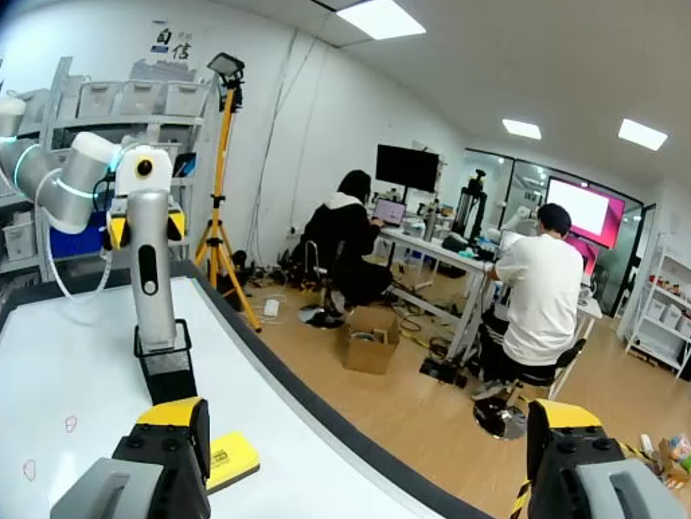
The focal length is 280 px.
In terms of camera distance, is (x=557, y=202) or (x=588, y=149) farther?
(x=588, y=149)

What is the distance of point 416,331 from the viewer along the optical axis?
2.25m

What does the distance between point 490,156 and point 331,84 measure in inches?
151.13

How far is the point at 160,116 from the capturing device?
1.32 meters

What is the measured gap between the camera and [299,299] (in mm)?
2491

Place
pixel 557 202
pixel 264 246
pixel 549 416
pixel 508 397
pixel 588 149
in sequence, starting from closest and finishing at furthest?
pixel 549 416 < pixel 508 397 < pixel 557 202 < pixel 264 246 < pixel 588 149

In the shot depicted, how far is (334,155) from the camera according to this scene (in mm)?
3198

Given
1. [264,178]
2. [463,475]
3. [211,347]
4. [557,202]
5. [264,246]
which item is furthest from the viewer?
[264,246]

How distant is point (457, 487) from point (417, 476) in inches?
40.21

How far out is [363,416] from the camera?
1.29m

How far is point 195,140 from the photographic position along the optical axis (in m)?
1.76

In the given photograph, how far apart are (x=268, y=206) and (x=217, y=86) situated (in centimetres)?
132.6

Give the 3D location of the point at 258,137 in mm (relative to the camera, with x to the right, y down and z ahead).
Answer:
(-849, -1181, 2483)

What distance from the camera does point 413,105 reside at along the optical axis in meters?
3.90

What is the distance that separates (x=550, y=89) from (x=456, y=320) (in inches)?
113.04

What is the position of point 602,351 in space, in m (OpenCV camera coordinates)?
(3.031, 1.028, 2.178)

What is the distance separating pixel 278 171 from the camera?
2.76 m

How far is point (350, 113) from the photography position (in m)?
3.15

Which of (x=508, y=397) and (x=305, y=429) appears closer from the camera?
(x=305, y=429)

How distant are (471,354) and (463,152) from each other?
4.96m

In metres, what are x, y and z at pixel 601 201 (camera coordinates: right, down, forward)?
(1.680, -0.442, 1.282)

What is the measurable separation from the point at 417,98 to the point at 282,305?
3.74 metres

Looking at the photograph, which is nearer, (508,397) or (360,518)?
(360,518)
